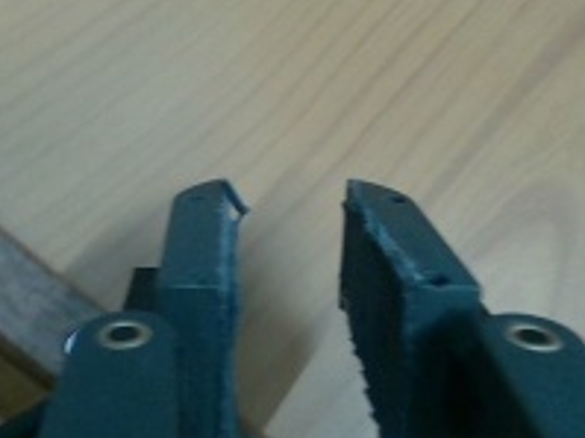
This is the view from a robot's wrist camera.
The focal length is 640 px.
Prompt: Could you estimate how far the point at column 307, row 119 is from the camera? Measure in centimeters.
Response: 14.0 cm

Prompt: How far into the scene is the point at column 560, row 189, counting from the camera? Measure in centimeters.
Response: 15.5 cm

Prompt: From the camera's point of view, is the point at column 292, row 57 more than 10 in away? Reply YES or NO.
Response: NO

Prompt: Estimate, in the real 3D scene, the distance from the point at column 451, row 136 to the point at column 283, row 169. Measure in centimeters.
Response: 4.3 cm

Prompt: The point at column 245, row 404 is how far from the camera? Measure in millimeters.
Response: 110 mm

